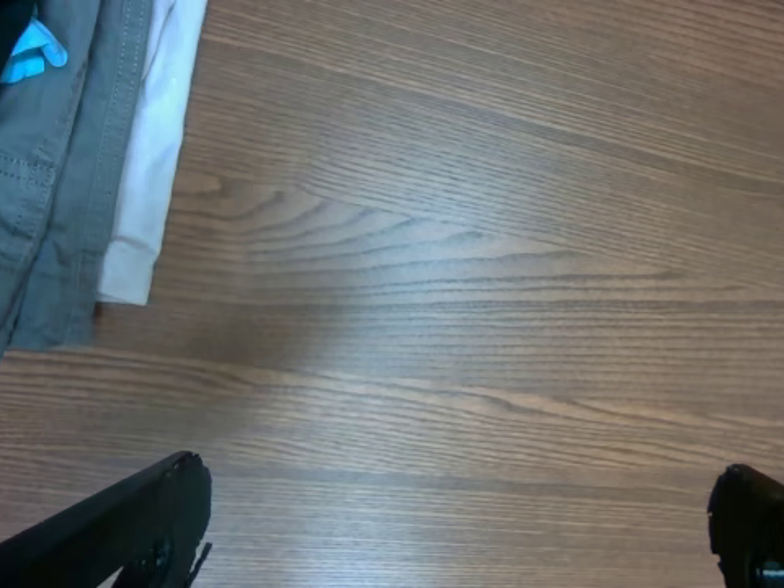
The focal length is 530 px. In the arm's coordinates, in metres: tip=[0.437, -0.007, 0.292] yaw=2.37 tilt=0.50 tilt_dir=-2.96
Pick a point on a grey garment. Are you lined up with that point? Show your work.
Grey garment: pixel (46, 157)
Where the gripper would land: (334, 318)
Error right in the picture: about -0.153 m
Error up in the picture: about 0.093 m
Picture right, in the arm's axes = (cos(yaw), sin(yaw)) = (cos(2.37), sin(2.37)) = (-0.717, 0.697)
Picture up, in the arm's axes = (-sin(yaw), cos(yaw)) = (-0.697, -0.717)
Move = error right * picture right + error up * picture up = -0.153 * (-0.717, 0.697) + 0.093 * (-0.697, -0.717) = (0.045, -0.173) m
Goal = tip + move = (0.437, -0.007) + (0.045, -0.173) = (0.482, -0.180) m
Length of the move = sqrt(0.045^2 + (-0.173)^2) = 0.179 m
Lined up (within 0.02 m)? 0.179 >= 0.02, so no
